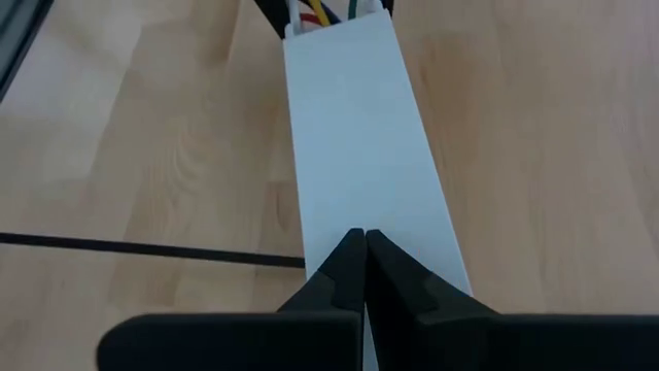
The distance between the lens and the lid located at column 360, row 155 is 0.118 m.
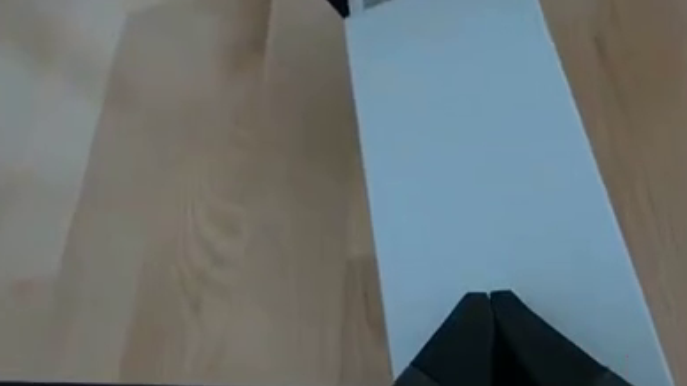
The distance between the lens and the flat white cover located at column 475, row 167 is 0.130 m.
